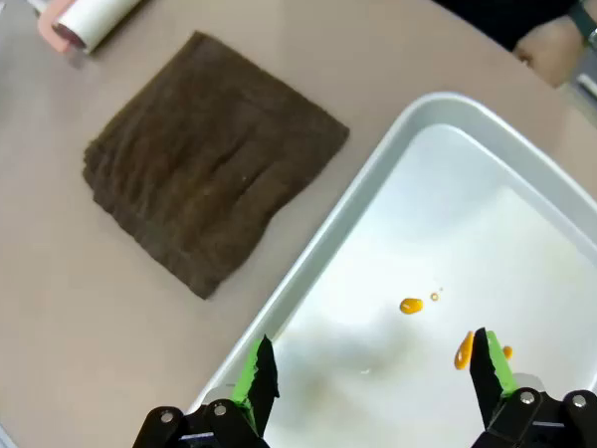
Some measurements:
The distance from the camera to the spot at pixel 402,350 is 9.1 in.
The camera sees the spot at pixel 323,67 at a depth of 10.9 in.
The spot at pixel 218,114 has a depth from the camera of 10.4 in.
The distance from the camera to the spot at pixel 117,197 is 9.9 in.
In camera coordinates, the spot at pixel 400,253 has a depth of 9.6 in.
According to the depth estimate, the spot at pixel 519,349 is 8.9 in from the camera.
